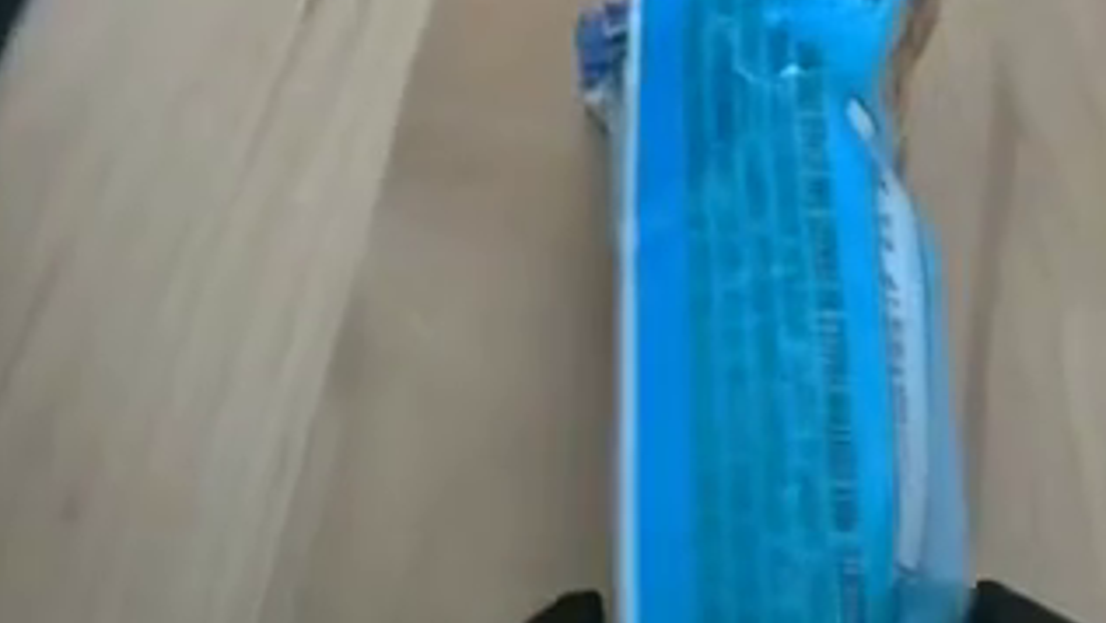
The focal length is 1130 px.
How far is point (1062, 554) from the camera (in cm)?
10.9
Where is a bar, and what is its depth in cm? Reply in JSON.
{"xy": [782, 330], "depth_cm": 8.6}
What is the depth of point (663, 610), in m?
0.08
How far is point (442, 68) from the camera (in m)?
0.12
